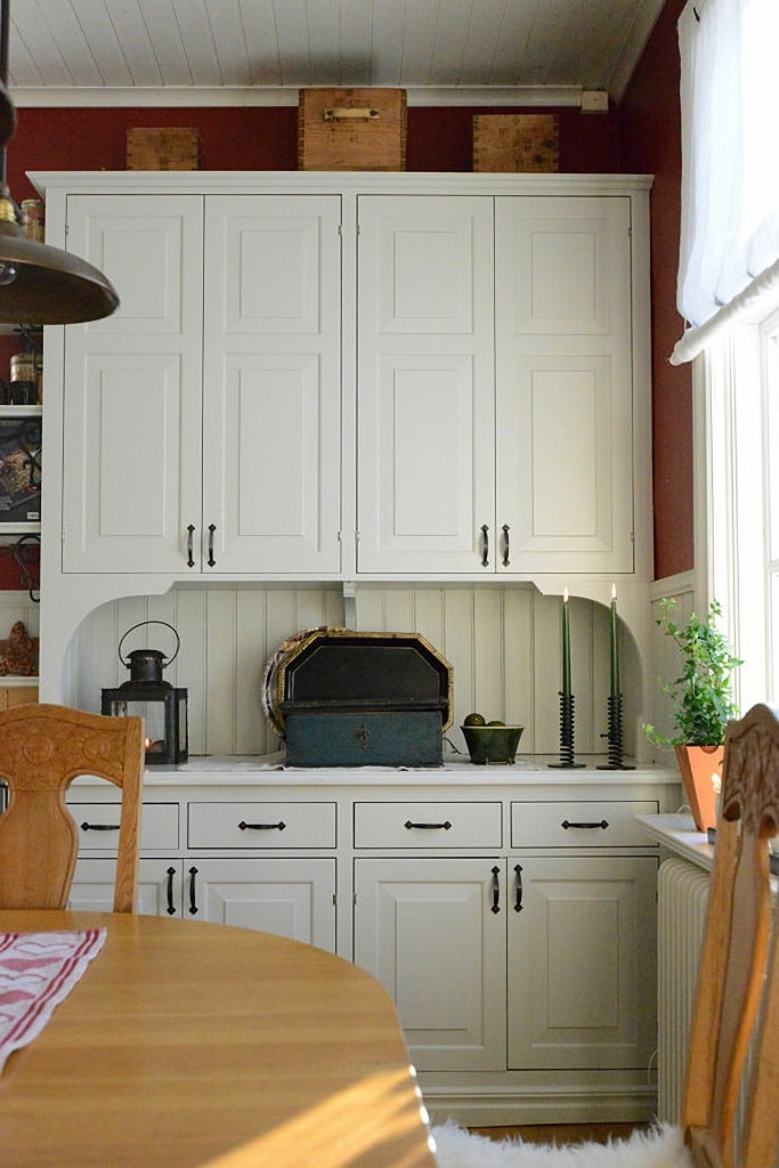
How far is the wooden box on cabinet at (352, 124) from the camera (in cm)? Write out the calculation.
Opposite edges: (297, 129), (407, 129)
Real size ~ 32.3 cm
Size in pixels = 407 - 297 = 110 px
Focal length ~ 1160 px
Distance = focal length * real size / size in pixels = 1160 * 32.3 / 110 = 340.6 cm
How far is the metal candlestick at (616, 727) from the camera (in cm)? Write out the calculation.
Opposite edges: (616, 694), (616, 770)
Real size ~ 21.3 cm
Size in pixels = 770 - 694 = 76 px
Distance = focal length * real size / size in pixels = 1160 * 21.3 / 76 = 325.1 cm
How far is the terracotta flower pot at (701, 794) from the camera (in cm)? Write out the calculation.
Opposite edges: (703, 746), (701, 832)
Real size ~ 18.6 cm
Size in pixels = sqrt((703 - 701)**2 + (832 - 746)**2) = 86 px
Distance = focal length * real size / size in pixels = 1160 * 18.6 / 86 = 250.9 cm
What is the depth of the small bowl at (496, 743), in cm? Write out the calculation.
Opposite edges: (462, 731), (523, 731)
Real size ~ 17.2 cm
Size in pixels = 523 - 462 = 61 px
Distance = focal length * real size / size in pixels = 1160 * 17.2 / 61 = 327.1 cm
